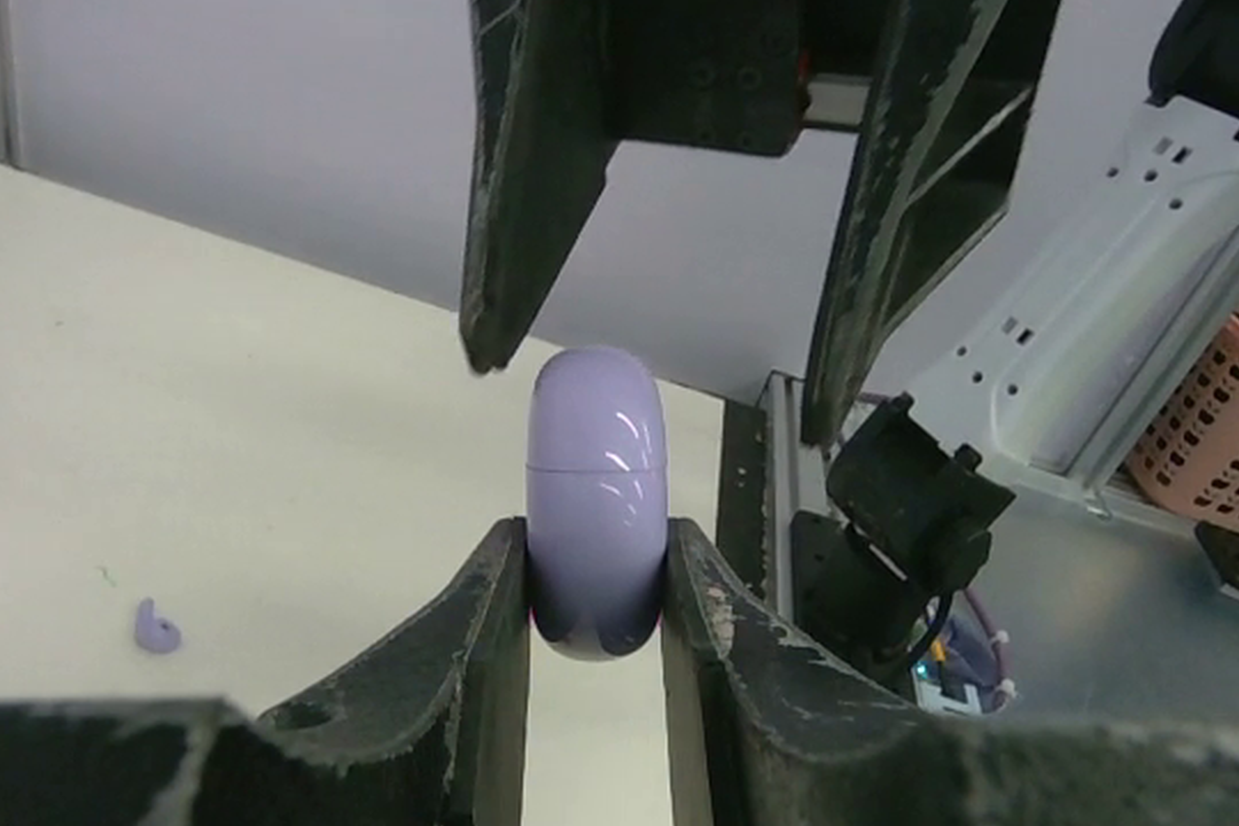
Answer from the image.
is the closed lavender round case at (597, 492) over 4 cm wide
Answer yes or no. No
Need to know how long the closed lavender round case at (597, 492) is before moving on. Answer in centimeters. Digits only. 4.4
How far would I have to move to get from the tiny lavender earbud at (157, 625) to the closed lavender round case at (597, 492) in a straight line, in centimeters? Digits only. 36.3
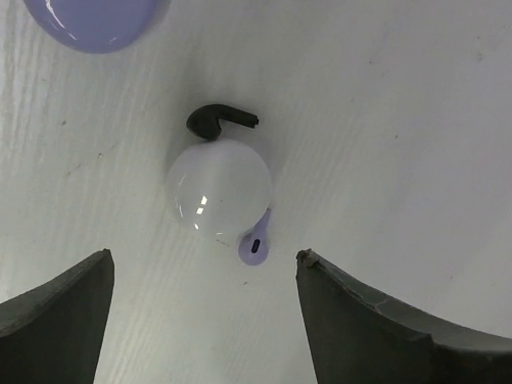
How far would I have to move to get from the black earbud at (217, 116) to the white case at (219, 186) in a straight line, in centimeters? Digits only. 3.1
